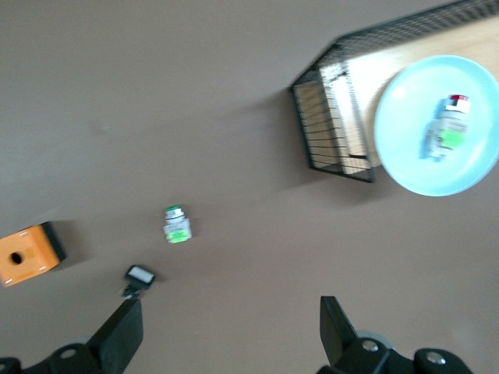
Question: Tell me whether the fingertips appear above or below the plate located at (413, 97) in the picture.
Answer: below

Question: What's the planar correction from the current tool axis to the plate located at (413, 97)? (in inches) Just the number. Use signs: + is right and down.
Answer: 8.9, -6.5

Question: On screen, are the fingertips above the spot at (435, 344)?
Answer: yes

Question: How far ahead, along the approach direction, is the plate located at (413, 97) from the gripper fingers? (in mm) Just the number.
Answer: 253

